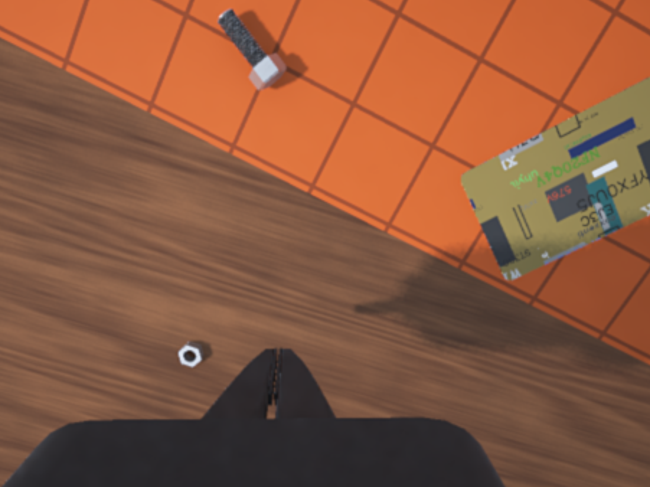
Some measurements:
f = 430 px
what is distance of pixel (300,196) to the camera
The depth is 0.190 m.
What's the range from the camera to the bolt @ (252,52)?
0.168 m, roughly.
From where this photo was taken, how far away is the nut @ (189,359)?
Roughly 0.202 m from the viewpoint.
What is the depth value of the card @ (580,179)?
Roughly 0.190 m from the viewpoint.
